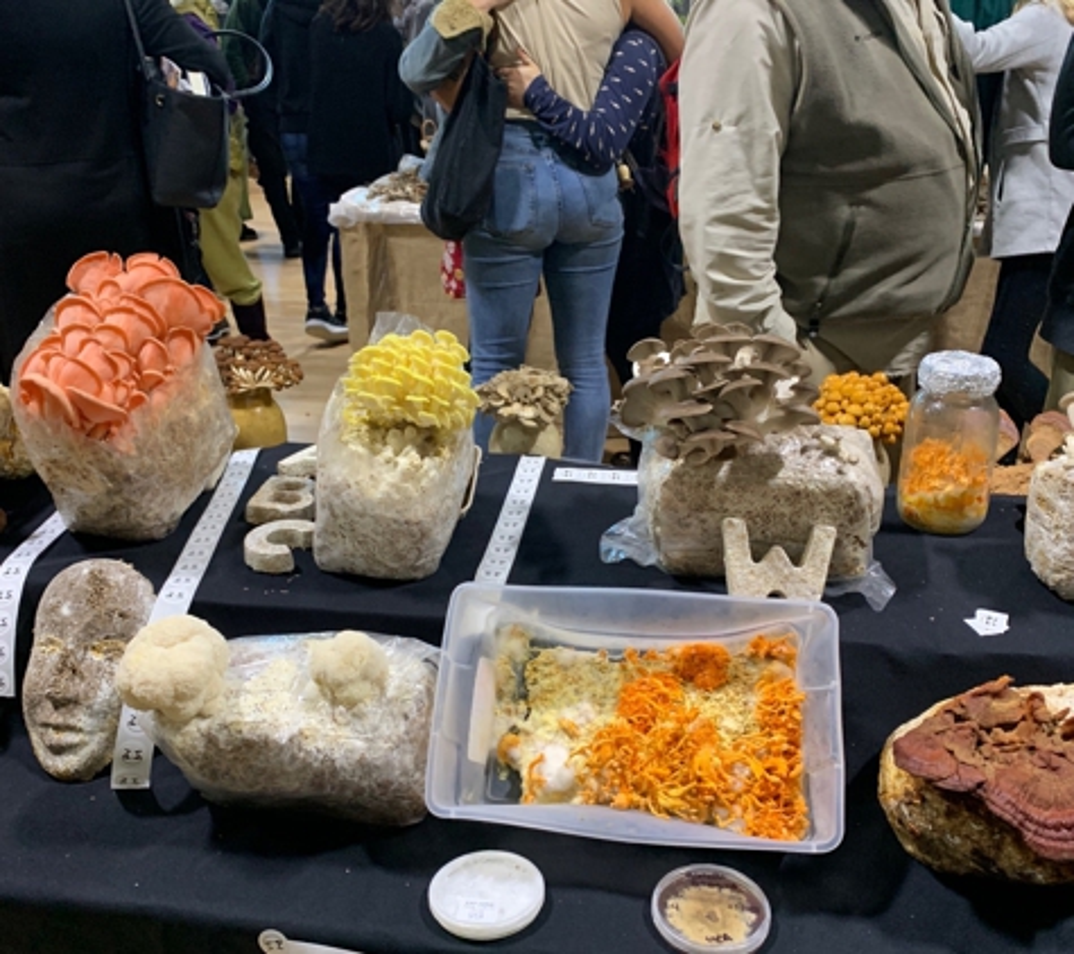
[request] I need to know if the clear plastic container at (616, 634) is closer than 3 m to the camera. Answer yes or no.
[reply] Yes
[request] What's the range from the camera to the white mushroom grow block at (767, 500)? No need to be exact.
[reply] 1.5 m
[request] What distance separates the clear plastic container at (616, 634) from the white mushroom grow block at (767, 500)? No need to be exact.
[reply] 0.2 m
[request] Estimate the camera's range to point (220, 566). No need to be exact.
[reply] 1.6 m
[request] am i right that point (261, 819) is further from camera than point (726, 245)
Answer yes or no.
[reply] No
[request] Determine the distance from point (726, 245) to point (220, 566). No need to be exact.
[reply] 0.7 m
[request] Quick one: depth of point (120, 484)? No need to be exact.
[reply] 1.5 m
